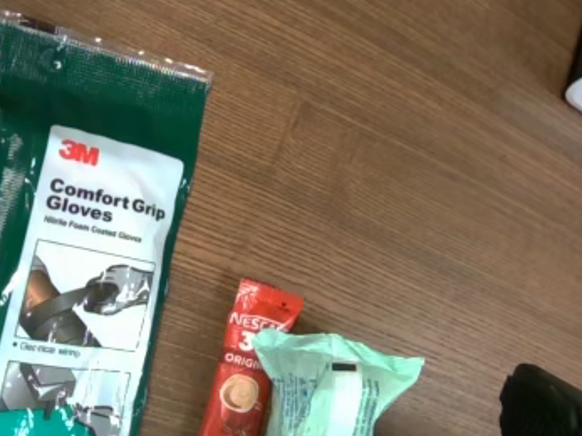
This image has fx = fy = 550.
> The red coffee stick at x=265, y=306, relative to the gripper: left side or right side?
right
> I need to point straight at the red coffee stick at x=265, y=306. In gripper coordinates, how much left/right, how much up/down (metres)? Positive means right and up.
0.019, -0.080
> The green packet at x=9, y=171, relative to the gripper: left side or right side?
left
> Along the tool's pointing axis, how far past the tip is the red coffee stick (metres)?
0.135
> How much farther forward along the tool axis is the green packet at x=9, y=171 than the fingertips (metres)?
0.125
